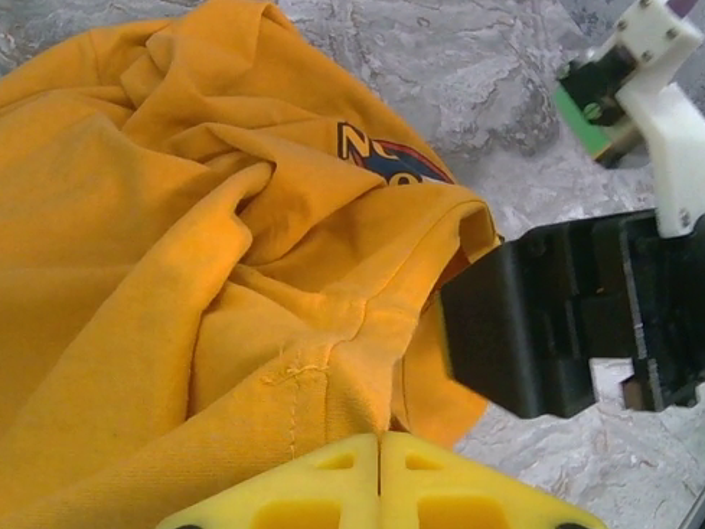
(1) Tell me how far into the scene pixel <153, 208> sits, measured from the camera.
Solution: 0.250 metres
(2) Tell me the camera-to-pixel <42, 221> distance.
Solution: 0.245 metres
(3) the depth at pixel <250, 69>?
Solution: 0.325 metres
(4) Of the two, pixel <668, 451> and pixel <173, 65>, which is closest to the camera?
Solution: Pixel <173, 65>
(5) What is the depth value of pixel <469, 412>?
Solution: 0.285 metres
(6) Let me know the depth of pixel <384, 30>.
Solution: 0.464 metres
